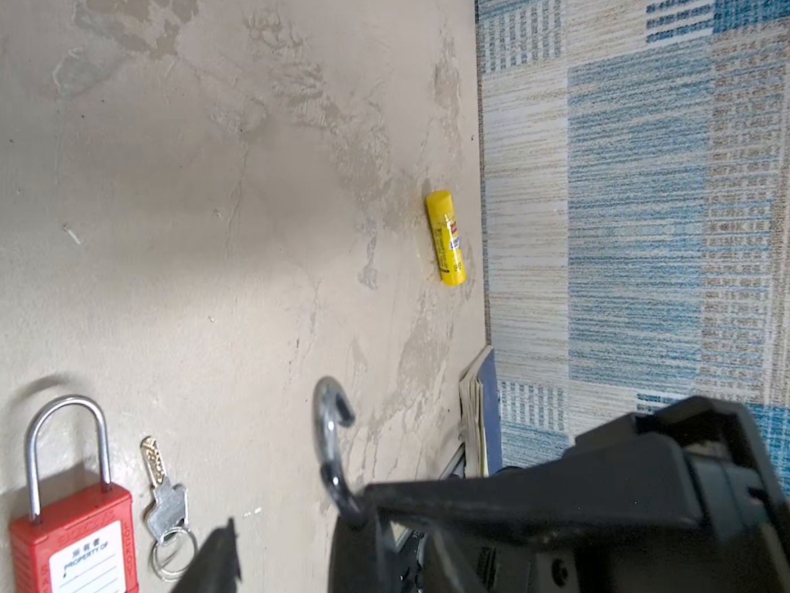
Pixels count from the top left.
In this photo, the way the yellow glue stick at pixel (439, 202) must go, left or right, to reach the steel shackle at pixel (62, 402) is left.
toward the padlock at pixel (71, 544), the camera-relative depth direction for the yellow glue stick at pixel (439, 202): closer
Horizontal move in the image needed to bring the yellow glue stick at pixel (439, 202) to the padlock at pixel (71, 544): left.
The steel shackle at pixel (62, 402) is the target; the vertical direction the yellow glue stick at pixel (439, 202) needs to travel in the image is down.
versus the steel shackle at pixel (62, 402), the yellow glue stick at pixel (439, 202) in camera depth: farther
